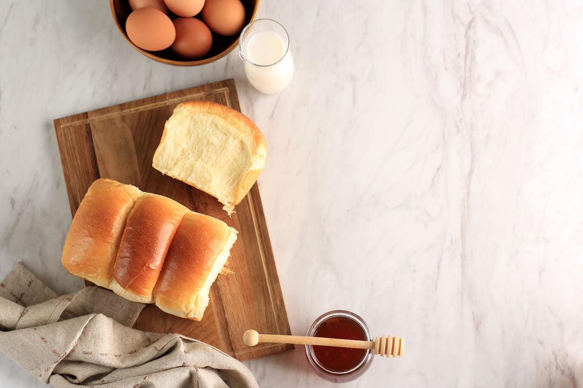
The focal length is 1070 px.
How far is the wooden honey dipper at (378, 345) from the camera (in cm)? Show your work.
Edge pixels: (242, 340), (404, 347)
Physical size ≈ 18.0 cm
Size in pixels = √((404 − 242)² + (347 − 340)²) = 162 px
Distance = focal length × physical size ÷ size in pixels = 1070 × 18.0 ÷ 162 = 118.9 cm
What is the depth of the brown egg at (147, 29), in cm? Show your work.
Edge pixels: (125, 30), (175, 30)
Physical size ≈ 5.6 cm
Size in pixels = 175 − 125 = 50 px
Distance = focal length × physical size ÷ size in pixels = 1070 × 5.6 ÷ 50 = 119.8 cm
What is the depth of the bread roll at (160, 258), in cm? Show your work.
Edge pixels: (74, 216), (216, 278)
Physical size ≈ 17.4 cm
Size in pixels = √((216 − 74)² + (278 − 216)²) = 155 px
Distance = focal length × physical size ÷ size in pixels = 1070 × 17.4 ÷ 155 = 120.1 cm
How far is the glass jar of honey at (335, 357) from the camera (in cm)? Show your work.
Edge pixels: (339, 310), (339, 382)
Physical size ≈ 8.4 cm
Size in pixels = 382 − 310 = 72 px
Distance = focal length × physical size ÷ size in pixels = 1070 × 8.4 ÷ 72 = 124.8 cm
